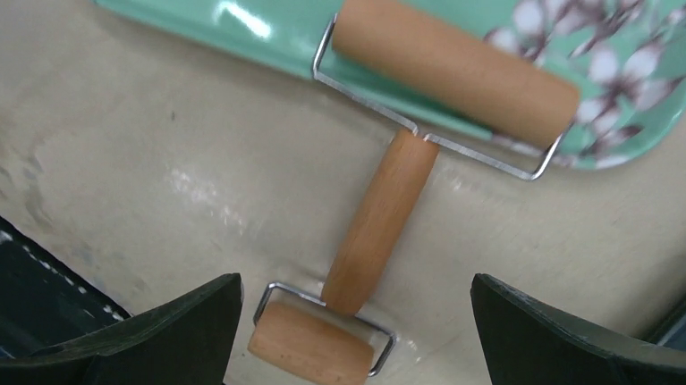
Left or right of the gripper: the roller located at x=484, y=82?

right

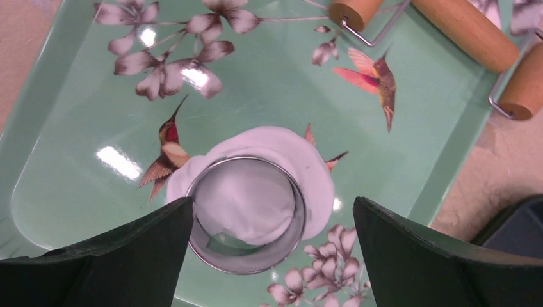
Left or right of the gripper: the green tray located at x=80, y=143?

left

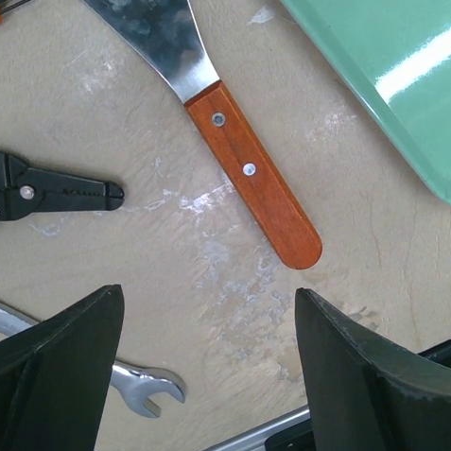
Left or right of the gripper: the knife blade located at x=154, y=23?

left

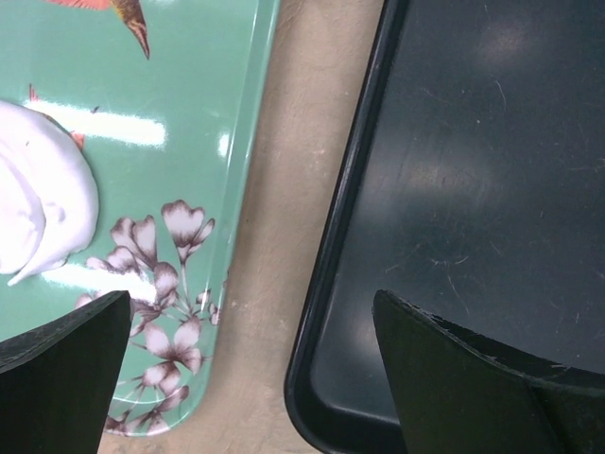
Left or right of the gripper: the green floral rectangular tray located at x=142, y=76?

left

